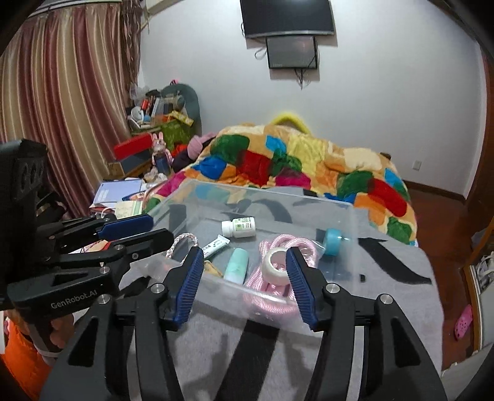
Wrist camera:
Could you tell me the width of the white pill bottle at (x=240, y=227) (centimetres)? 3.0 cm.
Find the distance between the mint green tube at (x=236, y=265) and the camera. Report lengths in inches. 9.0 in.
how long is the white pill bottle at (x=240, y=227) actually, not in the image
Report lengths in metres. 0.050 m.
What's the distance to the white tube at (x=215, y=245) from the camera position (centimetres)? 26.5 cm.
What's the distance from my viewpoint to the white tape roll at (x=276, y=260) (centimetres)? 19.3 cm.
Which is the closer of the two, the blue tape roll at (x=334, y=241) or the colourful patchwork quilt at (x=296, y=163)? The blue tape roll.
